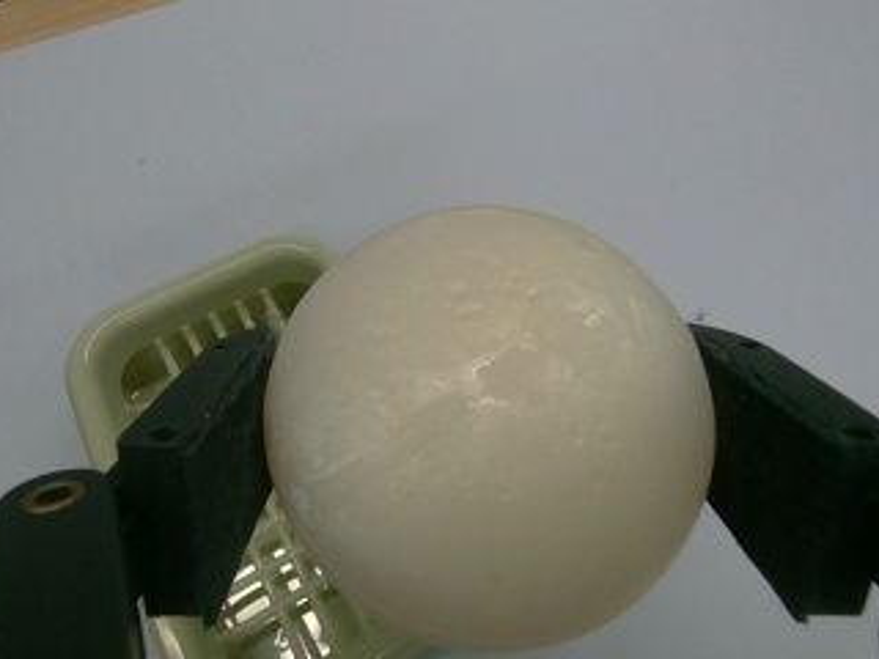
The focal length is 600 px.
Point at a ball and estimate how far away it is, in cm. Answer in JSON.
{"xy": [490, 424], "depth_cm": 7.1}
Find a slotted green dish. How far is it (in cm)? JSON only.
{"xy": [177, 341], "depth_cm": 18.1}
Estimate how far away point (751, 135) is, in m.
0.253
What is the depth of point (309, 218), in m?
0.227
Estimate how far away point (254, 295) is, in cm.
18.6
